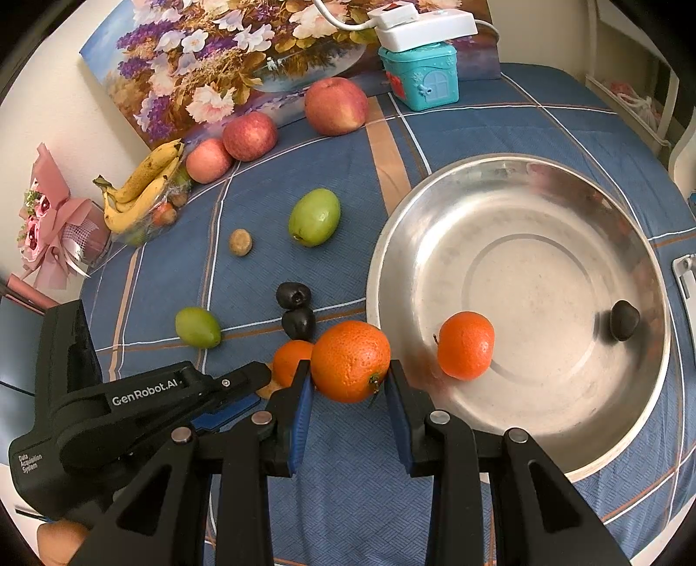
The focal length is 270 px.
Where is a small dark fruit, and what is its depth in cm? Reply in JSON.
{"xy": [291, 295], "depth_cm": 19.0}
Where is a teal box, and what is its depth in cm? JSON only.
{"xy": [421, 75], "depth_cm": 20.6}
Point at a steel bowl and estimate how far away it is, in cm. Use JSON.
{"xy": [518, 240], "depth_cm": 16.7}
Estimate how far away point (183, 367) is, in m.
0.10
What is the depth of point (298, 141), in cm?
29.4
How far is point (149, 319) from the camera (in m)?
0.27
